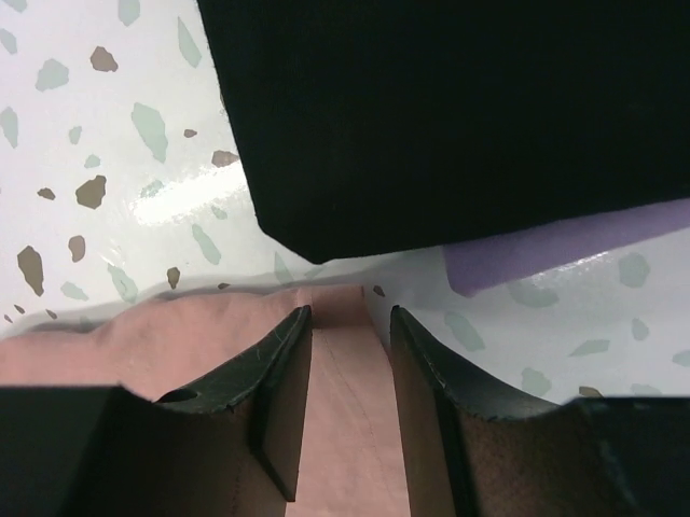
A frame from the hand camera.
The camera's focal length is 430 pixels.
[request] Tell me by how much pixel [372, 391] is farther from the camera than pixel [595, 253]. Use metres.
[reply] 0.064 meters
[request] distance from camera to pixel [646, 182] (metres)?
[reply] 0.087 meters
[request] What is the distance between the camera and pixel [337, 429] (metres)?
[reply] 0.187 meters
